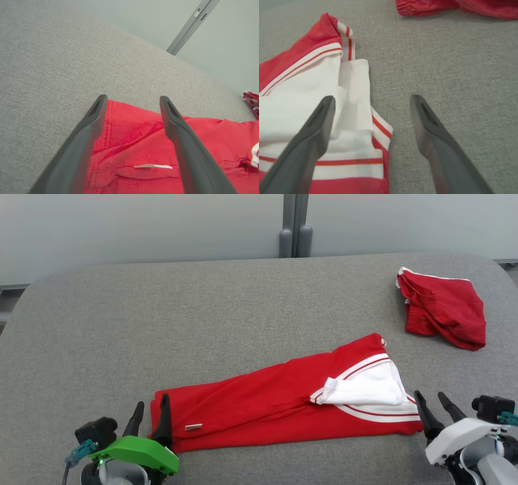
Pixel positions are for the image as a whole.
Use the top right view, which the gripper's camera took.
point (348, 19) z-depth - 236 mm
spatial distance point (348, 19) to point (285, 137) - 166 mm
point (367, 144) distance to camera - 135 mm
